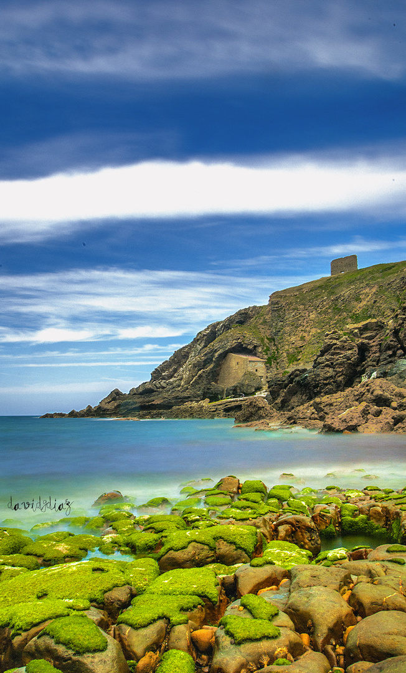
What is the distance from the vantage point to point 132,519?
41.8ft

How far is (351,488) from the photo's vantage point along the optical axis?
51.1 ft

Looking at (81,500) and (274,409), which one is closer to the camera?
(81,500)

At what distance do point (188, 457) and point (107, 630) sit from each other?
79.2 ft

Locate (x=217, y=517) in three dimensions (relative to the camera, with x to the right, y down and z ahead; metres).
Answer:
(0.44, 5.40, 11.29)

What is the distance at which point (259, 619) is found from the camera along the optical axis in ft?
18.4

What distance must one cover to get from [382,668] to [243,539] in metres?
4.83

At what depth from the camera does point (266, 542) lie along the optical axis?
9.80m

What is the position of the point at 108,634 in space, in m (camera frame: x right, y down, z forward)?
(-1.38, 4.36, 5.53)

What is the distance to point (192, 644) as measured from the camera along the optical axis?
5.60 m

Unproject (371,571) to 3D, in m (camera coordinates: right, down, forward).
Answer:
(3.05, 4.25, 6.86)

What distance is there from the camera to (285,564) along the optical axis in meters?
8.28

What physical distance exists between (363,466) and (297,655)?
58.2 feet

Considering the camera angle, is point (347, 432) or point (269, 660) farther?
point (347, 432)

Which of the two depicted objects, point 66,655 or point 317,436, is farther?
point 317,436

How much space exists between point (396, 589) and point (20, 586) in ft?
21.7

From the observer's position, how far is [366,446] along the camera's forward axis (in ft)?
87.6

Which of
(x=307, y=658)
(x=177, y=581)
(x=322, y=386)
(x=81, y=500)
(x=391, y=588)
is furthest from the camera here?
(x=322, y=386)

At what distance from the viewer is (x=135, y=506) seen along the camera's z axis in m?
14.7

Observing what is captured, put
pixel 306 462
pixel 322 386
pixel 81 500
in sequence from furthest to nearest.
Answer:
pixel 322 386
pixel 306 462
pixel 81 500

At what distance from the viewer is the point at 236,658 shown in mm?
4945

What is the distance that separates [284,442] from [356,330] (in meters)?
25.5

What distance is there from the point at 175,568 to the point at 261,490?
730 centimetres
